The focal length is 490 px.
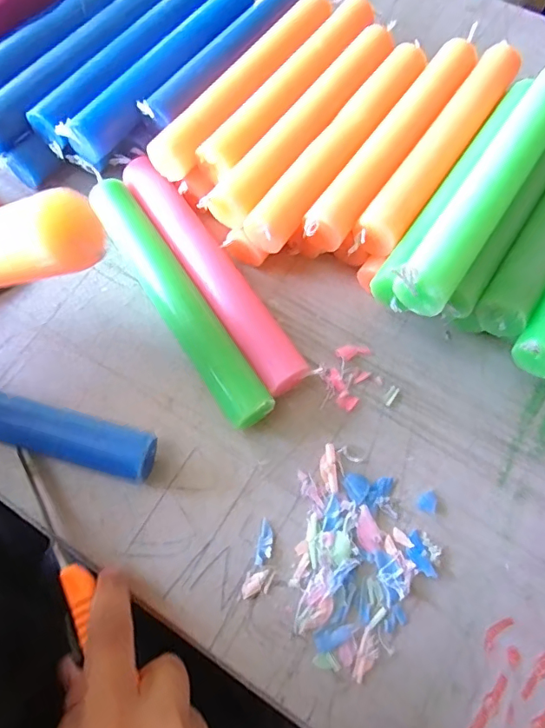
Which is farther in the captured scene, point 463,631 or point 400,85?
point 400,85

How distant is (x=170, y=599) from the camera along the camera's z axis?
26.4 cm

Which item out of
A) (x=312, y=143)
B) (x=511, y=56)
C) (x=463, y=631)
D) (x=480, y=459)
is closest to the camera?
(x=463, y=631)

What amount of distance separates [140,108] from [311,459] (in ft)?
0.860

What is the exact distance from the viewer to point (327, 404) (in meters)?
0.301

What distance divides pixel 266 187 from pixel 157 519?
0.212 metres

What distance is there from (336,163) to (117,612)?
28.6cm

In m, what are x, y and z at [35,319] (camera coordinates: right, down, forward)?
(-0.158, -0.030, 0.325)

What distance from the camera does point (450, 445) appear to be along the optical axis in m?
0.294

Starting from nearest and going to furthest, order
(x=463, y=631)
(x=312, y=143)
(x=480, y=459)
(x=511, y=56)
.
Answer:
(x=463, y=631)
(x=480, y=459)
(x=312, y=143)
(x=511, y=56)

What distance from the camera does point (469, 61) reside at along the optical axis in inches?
14.14

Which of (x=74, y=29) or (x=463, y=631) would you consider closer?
(x=463, y=631)

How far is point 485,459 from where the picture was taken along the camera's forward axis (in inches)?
11.42

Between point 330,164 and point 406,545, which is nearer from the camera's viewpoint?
point 406,545

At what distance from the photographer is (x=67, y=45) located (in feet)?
1.165

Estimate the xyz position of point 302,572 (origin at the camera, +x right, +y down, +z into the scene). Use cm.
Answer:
(1.6, 11.3, 26.6)

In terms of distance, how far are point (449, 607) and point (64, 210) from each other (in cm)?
26.1

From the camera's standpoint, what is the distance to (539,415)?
0.986ft

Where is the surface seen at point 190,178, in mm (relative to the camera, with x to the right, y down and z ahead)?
(-56, -127, 336)

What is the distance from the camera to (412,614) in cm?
25.9

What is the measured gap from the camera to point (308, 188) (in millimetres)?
310

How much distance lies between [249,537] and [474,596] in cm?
12.4

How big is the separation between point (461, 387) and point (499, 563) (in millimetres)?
102
